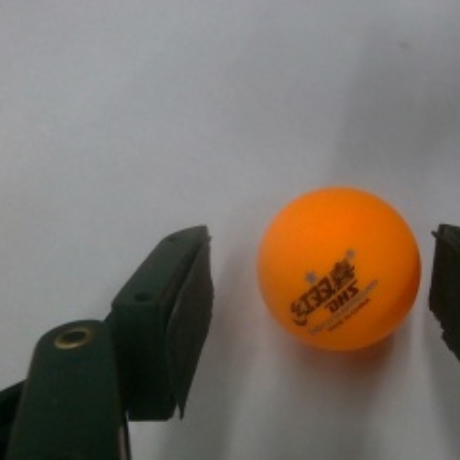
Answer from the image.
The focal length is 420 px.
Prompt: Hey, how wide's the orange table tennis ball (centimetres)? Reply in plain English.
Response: Edge to edge, the orange table tennis ball spans 3.7 centimeters.

